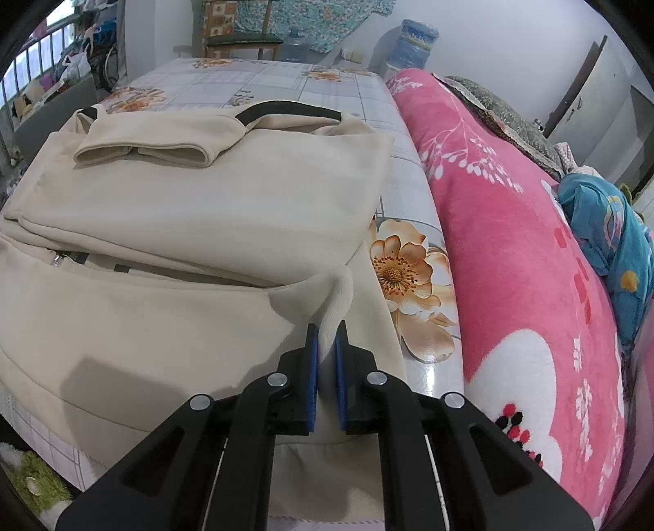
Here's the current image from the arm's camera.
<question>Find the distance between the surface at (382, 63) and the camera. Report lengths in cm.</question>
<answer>From the viewpoint of this photo, the surface at (382, 63) is 130.1 centimeters away.</answer>
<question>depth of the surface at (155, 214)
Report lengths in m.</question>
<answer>Seen from the camera, the surface at (155, 214) lies at a depth of 0.139 meters.</answer>
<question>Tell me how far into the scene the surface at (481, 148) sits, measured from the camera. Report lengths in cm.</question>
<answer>The distance from the camera to the surface at (481, 148) is 30.8 centimeters.</answer>
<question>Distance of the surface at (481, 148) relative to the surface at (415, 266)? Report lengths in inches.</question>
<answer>The distance from the surface at (415, 266) to the surface at (481, 148) is 11.6 inches.</answer>
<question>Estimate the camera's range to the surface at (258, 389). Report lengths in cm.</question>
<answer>The surface at (258, 389) lies at roughly 7.2 centimeters from the camera.</answer>
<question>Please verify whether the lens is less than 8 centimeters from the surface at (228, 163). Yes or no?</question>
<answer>No.</answer>
